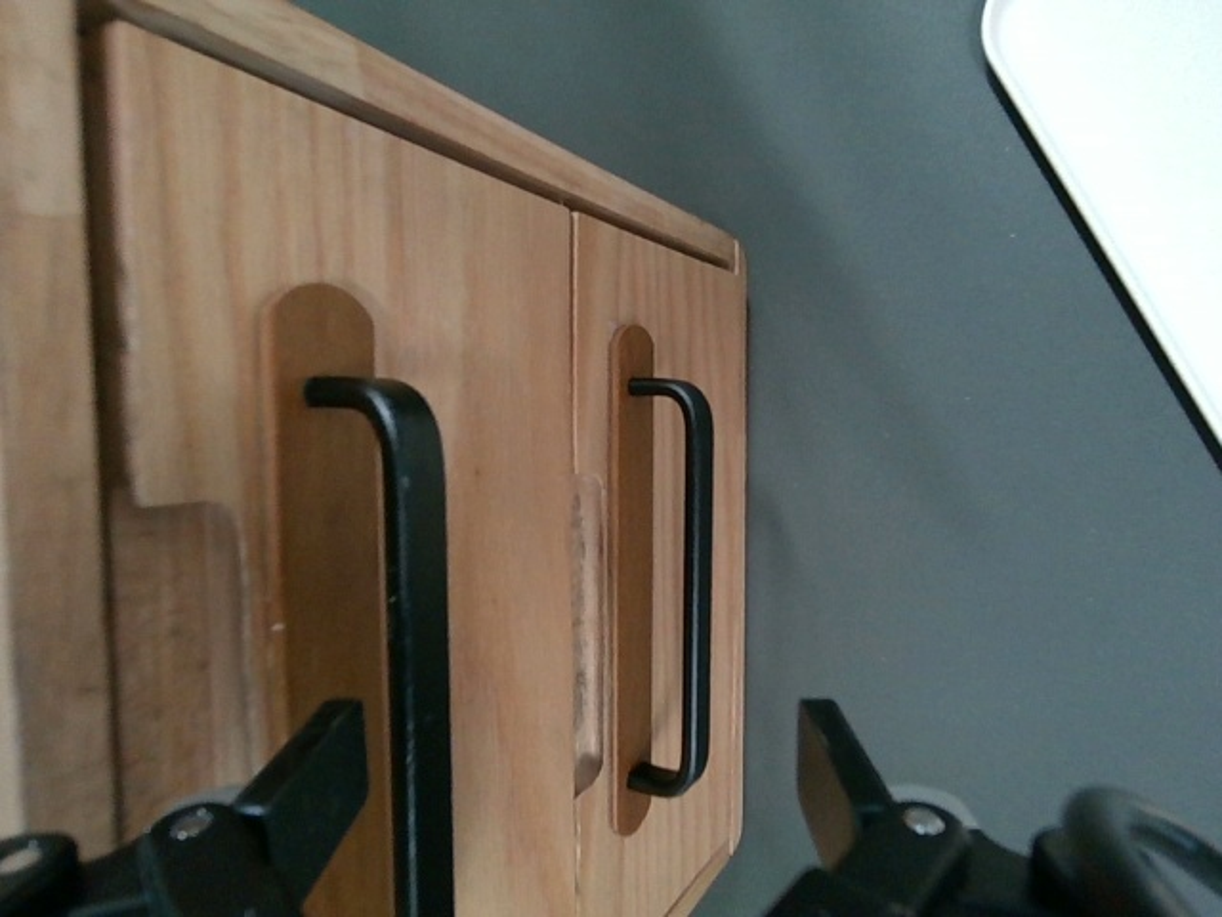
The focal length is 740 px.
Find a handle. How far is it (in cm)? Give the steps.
Location: (409, 440)
Endpoints: (365, 379), (452, 859)
Apparent size = √((452 − 365)² + (859 − 379)²) = 488 px
Real size ≈ 10.9 cm
Depth = focal length × real size / apparent size = 740 × 10.9 / 488 = 16.5 cm
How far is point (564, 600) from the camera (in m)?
0.26
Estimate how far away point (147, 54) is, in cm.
13.8
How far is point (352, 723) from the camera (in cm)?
13.5
